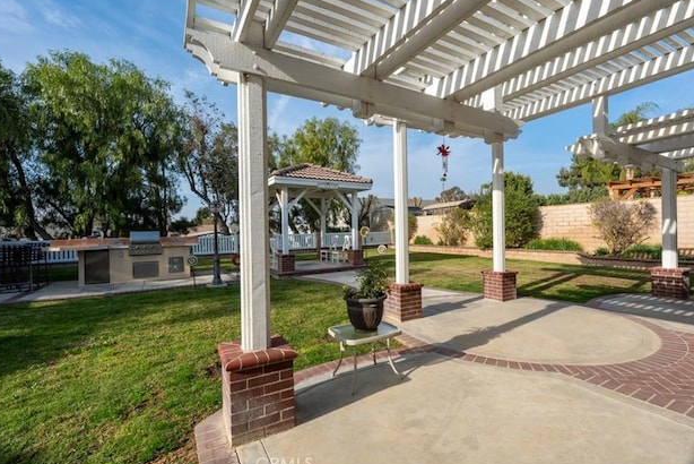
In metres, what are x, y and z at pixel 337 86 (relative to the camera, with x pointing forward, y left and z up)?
(3.25, 0.09, 1.41)

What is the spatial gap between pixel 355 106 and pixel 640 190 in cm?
1526

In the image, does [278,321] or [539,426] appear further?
[278,321]

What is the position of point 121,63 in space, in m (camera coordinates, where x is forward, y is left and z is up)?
(14.29, 9.57, 7.13)

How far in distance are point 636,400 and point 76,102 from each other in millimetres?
17865

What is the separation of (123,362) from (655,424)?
16.8 feet

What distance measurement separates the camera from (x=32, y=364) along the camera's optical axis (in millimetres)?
3976

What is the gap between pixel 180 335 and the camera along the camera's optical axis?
16.1 feet

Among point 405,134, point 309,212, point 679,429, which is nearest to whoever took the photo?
point 679,429

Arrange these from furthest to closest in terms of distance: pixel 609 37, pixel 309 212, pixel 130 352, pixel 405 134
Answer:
pixel 309 212 → pixel 405 134 → pixel 130 352 → pixel 609 37

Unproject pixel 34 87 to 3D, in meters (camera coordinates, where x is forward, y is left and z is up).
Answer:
(13.14, 12.15, 5.61)

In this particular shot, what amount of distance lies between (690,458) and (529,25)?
3.57m

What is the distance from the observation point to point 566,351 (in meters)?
3.75

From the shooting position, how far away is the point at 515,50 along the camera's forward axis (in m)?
3.32

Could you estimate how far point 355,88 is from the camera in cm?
338

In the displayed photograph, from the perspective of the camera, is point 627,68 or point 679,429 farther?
point 627,68

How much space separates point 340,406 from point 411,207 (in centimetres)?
3643

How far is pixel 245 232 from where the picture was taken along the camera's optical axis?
2582mm

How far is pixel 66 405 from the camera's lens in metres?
3.04

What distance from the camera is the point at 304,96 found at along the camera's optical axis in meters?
3.63

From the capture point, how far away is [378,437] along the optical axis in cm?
234

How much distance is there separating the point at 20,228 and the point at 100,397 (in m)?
16.1

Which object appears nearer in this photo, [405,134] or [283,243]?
[405,134]
